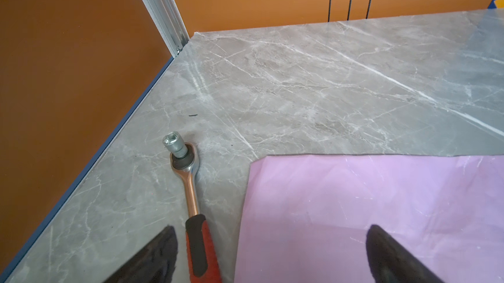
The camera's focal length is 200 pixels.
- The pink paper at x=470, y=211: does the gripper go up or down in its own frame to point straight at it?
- Down
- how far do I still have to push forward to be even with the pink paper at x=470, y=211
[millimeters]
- Around 44 mm
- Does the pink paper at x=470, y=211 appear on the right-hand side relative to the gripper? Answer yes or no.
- Yes
